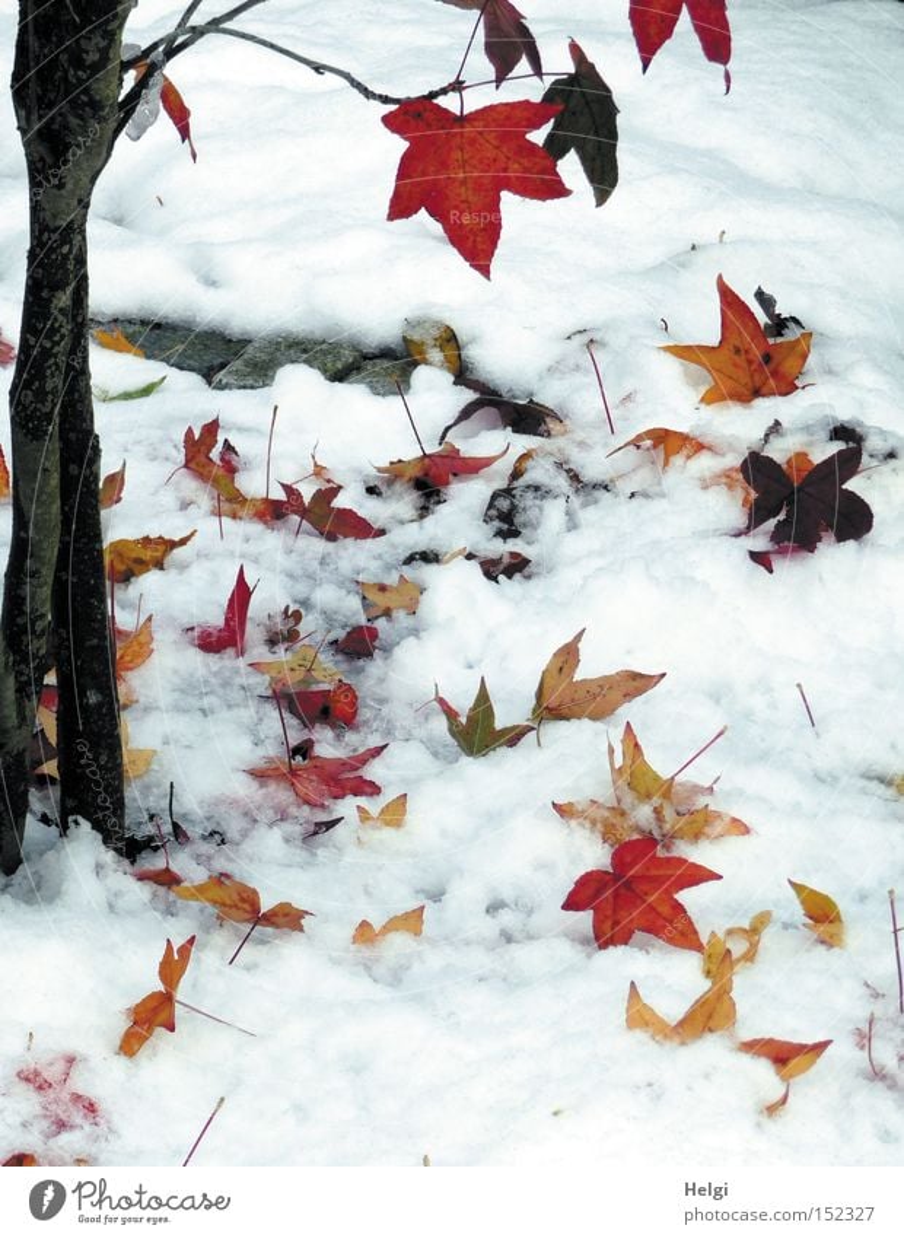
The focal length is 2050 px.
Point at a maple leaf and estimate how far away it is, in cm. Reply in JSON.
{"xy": [649, 804], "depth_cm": 138.1}
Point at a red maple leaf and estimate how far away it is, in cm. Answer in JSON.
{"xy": [471, 169], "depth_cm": 121.4}
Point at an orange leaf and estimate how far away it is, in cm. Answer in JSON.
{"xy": [745, 356], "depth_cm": 171.3}
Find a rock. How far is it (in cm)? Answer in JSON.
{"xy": [286, 355], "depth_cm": 181.1}
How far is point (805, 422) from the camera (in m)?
1.684
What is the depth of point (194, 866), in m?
1.339
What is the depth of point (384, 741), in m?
1.439
